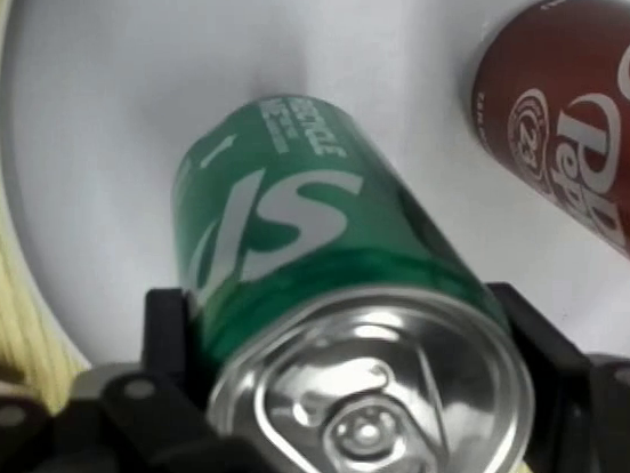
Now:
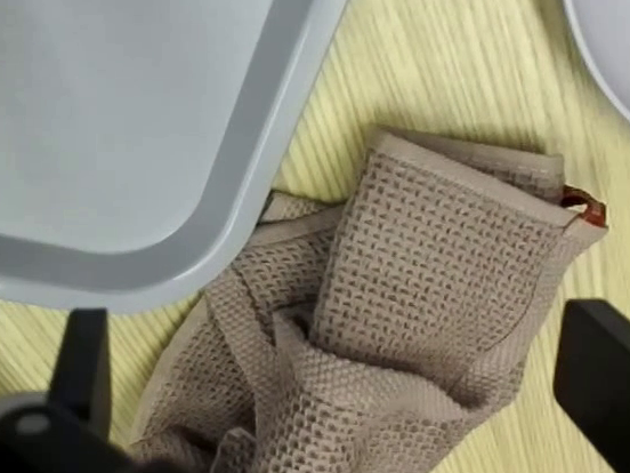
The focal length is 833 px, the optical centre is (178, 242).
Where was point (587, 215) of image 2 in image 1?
hidden
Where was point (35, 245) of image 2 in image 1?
out of view
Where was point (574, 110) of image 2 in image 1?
[54, 341]
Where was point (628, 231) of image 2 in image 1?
out of view
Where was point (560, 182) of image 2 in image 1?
hidden
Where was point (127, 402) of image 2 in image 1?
out of view
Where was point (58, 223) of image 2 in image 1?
out of view
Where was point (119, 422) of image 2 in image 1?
out of view
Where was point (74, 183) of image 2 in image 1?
out of view
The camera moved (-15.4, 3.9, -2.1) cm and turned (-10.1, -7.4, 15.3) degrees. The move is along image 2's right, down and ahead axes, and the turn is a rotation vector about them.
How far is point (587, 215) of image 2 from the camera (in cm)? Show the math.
In image 1: hidden, so can't triangulate
Depth ≈ 31.6 cm
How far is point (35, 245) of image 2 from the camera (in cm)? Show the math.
In image 1: out of view, so can't triangulate
Depth ≈ 33.0 cm
